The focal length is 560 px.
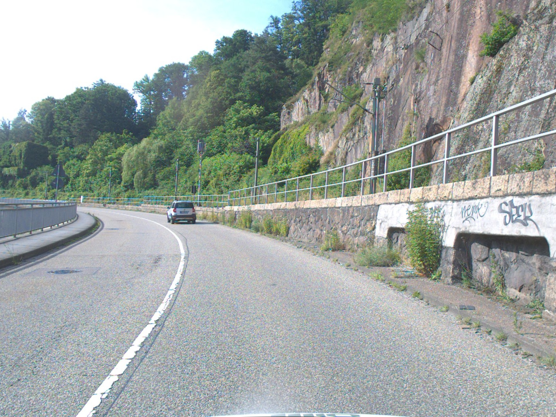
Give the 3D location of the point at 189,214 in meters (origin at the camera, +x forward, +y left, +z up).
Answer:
(40.21, 6.35, -0.42)

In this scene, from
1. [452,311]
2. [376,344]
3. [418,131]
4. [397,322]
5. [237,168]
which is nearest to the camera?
[376,344]

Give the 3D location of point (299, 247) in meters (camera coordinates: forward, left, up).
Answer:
(20.09, -0.77, -1.32)

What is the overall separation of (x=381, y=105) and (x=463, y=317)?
34451mm

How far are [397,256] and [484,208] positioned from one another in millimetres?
4427

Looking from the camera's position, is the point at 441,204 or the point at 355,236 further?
the point at 355,236

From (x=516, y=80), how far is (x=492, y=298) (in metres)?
19.4

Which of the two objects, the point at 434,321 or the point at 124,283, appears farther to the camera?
the point at 124,283

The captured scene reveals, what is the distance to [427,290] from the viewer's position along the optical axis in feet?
31.2

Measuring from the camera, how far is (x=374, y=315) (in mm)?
7851

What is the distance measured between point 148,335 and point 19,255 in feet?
33.4

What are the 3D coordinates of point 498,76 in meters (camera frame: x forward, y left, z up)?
(27.47, -10.85, 6.19)

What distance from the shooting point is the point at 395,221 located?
13.6m

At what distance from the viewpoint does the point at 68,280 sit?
11.9 metres

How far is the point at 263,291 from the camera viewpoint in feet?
33.7

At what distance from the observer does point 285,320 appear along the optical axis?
25.1 ft

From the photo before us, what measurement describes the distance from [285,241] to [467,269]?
13.3 m

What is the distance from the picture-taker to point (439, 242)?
1089 cm

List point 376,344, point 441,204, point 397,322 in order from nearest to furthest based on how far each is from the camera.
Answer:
1. point 376,344
2. point 397,322
3. point 441,204

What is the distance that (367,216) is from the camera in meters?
16.0

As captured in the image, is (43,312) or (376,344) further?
(43,312)

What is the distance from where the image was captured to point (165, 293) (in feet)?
32.9

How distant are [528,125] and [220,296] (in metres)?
17.7
